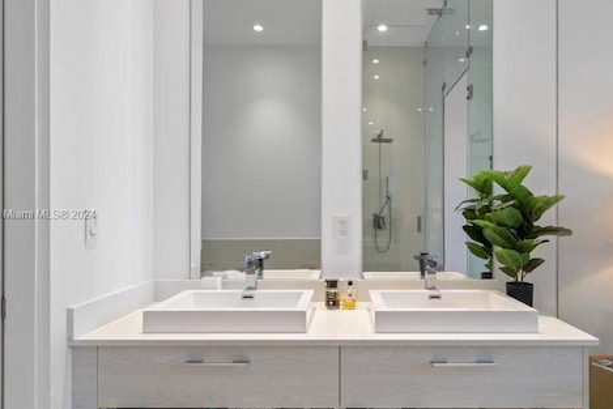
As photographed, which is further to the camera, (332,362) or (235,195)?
(235,195)

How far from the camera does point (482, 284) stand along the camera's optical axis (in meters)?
1.80

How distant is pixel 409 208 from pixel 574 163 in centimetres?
72

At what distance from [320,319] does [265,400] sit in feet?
1.19

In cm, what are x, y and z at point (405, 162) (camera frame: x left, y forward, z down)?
(-45, 192, -19)

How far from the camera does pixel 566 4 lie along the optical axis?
1783 mm

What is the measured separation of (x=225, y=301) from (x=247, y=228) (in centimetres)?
35

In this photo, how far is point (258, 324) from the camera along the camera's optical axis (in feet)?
4.52

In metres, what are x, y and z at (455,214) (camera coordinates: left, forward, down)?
(-0.67, 1.89, 0.05)

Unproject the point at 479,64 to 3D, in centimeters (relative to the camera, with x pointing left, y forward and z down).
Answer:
(-79, 192, -64)

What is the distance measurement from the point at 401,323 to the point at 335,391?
290 millimetres

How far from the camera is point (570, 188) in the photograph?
174cm

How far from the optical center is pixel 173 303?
1.61 metres

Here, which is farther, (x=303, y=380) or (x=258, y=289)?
(x=258, y=289)

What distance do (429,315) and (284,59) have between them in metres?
1.28

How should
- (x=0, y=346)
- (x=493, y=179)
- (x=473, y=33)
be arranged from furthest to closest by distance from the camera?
(x=473, y=33), (x=493, y=179), (x=0, y=346)

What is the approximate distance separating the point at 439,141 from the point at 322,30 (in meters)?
0.73

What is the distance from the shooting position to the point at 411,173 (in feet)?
6.28

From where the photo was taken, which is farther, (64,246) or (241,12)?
(241,12)

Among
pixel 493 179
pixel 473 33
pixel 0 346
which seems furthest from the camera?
pixel 473 33

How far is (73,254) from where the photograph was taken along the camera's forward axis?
1.37 m

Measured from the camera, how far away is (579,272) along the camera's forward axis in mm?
1705

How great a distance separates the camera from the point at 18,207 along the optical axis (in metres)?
1.23
